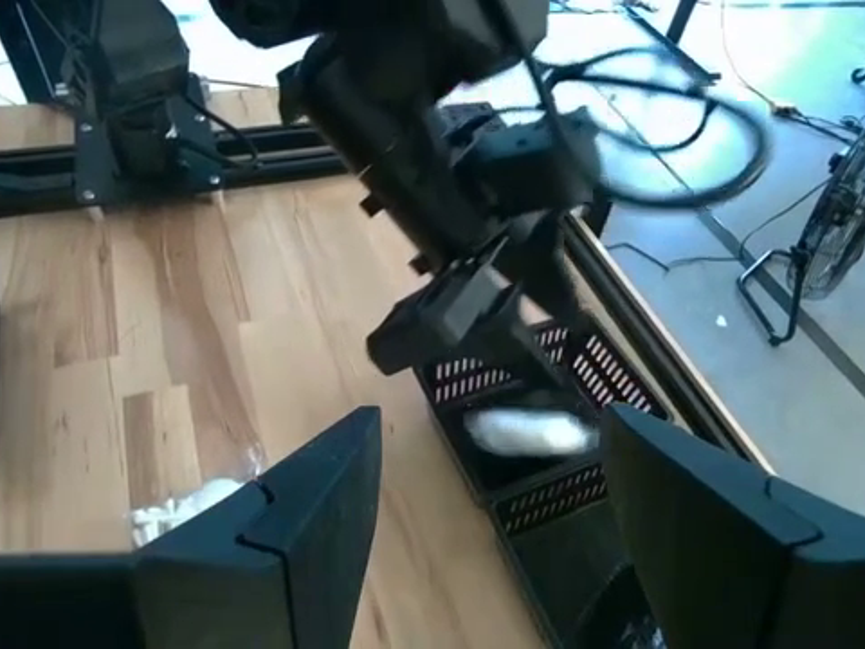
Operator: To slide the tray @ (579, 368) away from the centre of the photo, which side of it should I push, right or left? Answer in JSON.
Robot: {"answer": "left"}
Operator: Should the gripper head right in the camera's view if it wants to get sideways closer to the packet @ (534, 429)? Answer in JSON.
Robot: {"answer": "yes"}
